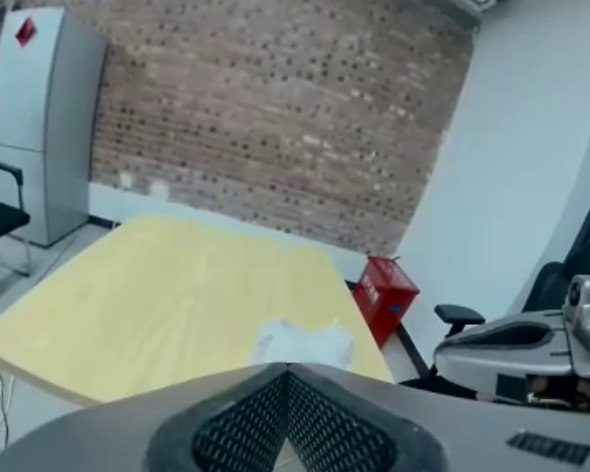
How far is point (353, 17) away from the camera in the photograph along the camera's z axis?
1366 millimetres

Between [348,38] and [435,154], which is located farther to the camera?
[435,154]

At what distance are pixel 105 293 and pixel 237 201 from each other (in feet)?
4.987

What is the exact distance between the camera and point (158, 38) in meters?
1.303

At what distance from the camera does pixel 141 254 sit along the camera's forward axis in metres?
0.464

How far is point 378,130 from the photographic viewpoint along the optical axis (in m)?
1.683

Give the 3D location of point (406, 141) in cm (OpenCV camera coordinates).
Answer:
(83.6, -70.4, 172.6)

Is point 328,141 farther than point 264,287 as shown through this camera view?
Yes

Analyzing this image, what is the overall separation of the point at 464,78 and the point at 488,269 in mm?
1475

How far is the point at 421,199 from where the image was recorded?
1.894m

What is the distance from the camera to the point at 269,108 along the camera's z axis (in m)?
1.576

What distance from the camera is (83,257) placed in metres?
0.386

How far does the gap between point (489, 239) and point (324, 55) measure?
60.05 inches

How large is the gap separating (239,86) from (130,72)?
80.9 cm

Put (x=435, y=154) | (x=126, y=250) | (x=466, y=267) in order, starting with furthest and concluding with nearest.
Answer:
(x=435, y=154) → (x=466, y=267) → (x=126, y=250)

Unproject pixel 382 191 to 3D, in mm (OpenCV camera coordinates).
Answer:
(670, -345, 1862)

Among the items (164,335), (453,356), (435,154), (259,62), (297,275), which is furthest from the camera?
(435,154)

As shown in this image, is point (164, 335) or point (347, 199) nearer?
point (164, 335)

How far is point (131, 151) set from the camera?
1583 millimetres

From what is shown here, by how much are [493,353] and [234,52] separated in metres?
1.891

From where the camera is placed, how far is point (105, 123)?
1.475 m

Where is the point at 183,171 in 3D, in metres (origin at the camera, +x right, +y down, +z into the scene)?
(-0.808, -0.475, 1.683)

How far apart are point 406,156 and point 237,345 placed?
1871mm
